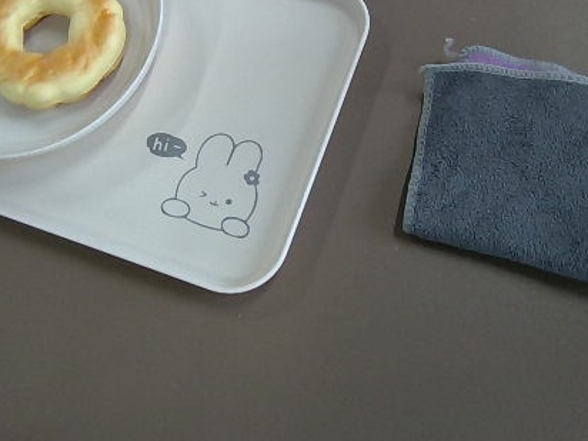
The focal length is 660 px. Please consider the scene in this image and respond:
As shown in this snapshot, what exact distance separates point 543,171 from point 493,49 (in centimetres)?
9.1

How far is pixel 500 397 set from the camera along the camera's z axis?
35.7 centimetres

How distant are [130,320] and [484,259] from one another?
0.689 ft

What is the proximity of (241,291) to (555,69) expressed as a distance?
0.23m

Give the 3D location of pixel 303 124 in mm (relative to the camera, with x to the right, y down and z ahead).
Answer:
(6, -61, 418)

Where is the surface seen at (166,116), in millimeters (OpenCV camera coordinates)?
(-85, -69, 433)

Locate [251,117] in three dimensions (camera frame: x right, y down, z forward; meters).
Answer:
(-0.027, -0.067, 0.424)

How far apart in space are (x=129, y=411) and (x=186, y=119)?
0.18m

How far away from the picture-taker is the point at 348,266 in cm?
38.9

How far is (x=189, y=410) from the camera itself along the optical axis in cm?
37.7

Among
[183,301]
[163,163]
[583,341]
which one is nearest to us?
[583,341]

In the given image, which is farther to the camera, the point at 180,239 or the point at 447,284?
the point at 180,239

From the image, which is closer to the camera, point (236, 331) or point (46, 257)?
point (236, 331)

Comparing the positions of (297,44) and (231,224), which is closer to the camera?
(231,224)

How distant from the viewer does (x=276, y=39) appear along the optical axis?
0.44 m

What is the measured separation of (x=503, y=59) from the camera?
1.318ft

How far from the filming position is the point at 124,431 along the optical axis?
1.242 ft

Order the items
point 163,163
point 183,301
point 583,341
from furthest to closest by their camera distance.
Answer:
point 163,163 → point 183,301 → point 583,341

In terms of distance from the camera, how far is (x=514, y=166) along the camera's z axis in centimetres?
38.4

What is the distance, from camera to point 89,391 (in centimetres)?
38.8

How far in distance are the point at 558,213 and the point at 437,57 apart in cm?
12.6

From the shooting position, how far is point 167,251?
40.5cm

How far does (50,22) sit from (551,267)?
36.5cm
